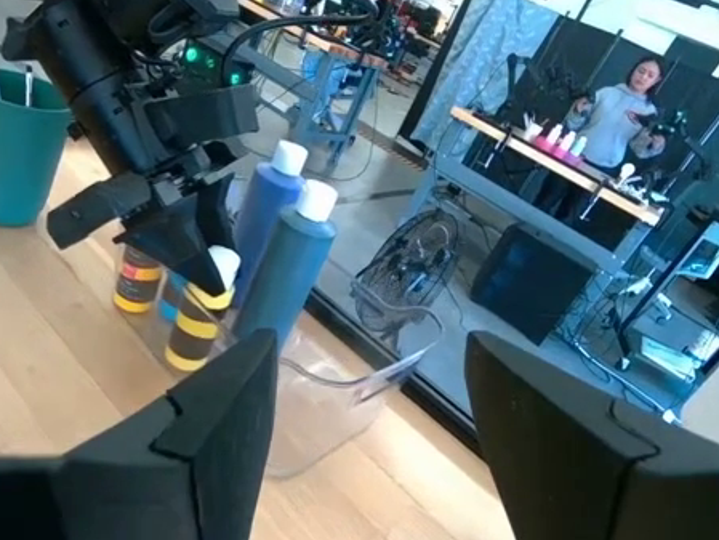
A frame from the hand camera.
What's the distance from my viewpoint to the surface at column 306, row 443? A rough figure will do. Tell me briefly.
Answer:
The camera is separated from the surface at column 306, row 443 by 40 cm.
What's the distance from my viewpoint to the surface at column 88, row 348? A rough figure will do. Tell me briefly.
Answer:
The camera is separated from the surface at column 88, row 348 by 38 cm.
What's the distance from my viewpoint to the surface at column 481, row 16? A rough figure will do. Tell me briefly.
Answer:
The camera is separated from the surface at column 481, row 16 by 403 cm.
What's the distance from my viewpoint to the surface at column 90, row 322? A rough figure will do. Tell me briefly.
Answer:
The camera is separated from the surface at column 90, row 322 by 41 cm.
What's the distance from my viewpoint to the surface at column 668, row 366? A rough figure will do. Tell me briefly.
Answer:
The camera is separated from the surface at column 668, row 366 by 298 cm.
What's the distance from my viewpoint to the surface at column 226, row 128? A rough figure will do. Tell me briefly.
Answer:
The camera is separated from the surface at column 226, row 128 by 32 cm.
